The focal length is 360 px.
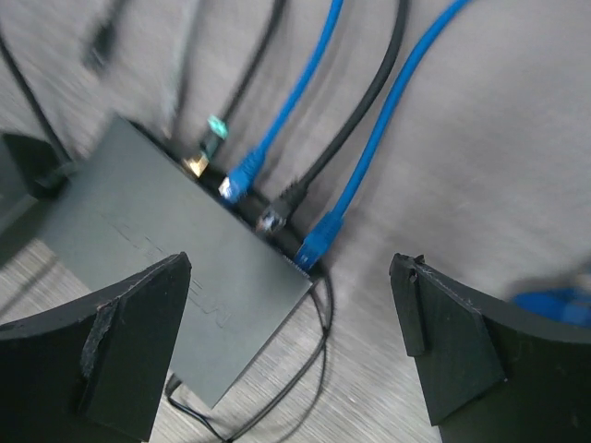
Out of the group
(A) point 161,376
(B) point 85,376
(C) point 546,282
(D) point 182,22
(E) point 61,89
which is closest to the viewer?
(B) point 85,376

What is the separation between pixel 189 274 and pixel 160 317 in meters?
0.035

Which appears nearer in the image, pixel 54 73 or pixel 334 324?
pixel 334 324

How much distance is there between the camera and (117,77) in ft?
0.834

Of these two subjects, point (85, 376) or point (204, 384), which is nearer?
point (85, 376)

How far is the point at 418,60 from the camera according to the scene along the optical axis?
0.193 metres

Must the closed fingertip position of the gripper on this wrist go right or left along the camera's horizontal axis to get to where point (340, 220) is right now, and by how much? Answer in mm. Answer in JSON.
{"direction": "right", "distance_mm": 26}

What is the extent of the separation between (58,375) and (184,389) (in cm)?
19.8

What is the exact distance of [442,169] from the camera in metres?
0.195

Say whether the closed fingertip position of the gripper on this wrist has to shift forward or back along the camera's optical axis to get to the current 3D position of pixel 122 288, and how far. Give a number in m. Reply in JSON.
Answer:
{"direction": "back", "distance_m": 0.047}

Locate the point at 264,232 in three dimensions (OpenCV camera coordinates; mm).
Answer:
(-18, 6, 199)

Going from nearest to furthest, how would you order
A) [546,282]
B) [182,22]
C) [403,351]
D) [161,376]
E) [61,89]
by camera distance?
[161,376]
[546,282]
[403,351]
[182,22]
[61,89]

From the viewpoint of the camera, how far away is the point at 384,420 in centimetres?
20.8

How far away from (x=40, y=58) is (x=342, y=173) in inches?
9.90

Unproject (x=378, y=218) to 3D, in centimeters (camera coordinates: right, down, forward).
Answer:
(4.6, -0.2, 20.6)

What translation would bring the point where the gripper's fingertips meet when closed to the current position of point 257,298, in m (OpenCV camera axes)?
(-0.018, 0.023, 0.044)

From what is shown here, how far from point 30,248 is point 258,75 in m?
0.225

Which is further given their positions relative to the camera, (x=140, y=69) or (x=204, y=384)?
(x=140, y=69)

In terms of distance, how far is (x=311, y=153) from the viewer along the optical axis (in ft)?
0.707

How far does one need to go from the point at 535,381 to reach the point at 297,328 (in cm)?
16.8

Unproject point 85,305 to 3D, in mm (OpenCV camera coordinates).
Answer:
(-53, 21, 89)

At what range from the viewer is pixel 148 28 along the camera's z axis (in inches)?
9.68

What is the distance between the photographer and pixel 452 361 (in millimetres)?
96

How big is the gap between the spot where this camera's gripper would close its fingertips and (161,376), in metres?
0.062

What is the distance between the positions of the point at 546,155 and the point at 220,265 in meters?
0.178

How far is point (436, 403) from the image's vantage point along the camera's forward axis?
10.7 cm

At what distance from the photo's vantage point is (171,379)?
0.224 meters
